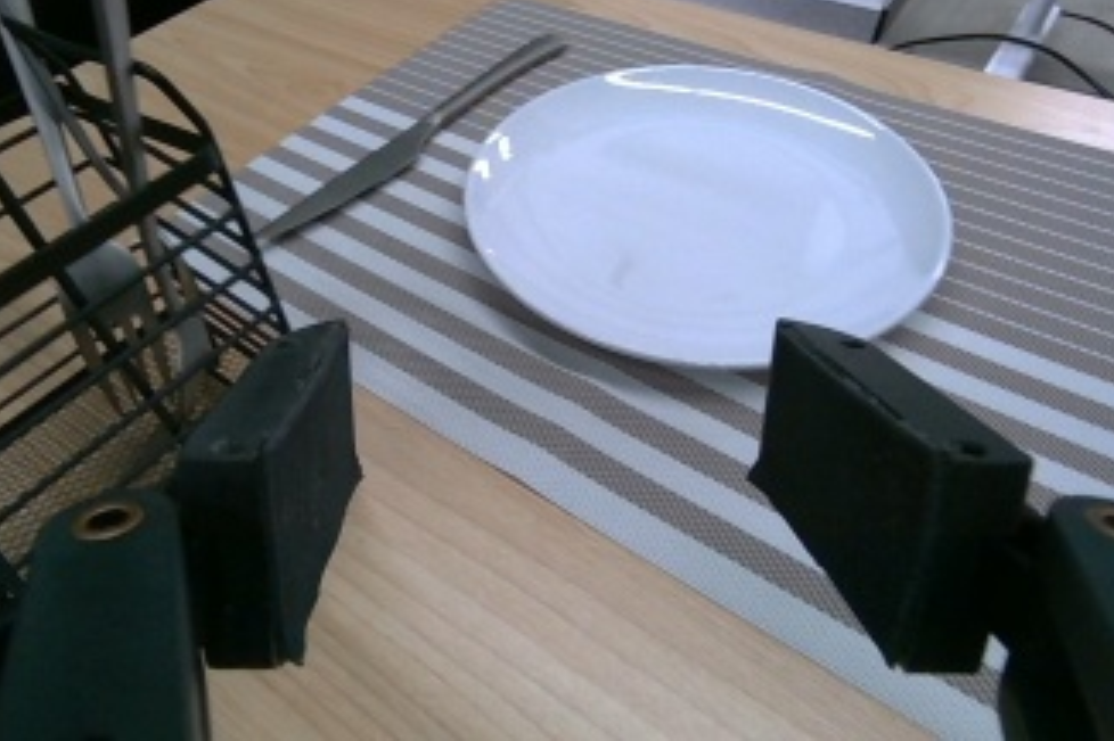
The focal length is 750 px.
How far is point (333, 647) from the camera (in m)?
0.22
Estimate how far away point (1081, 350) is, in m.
0.27
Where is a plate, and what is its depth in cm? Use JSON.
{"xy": [709, 203], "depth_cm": 33.2}
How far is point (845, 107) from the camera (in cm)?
34.8
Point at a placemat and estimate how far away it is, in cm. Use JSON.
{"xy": [1071, 346], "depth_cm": 27.1}
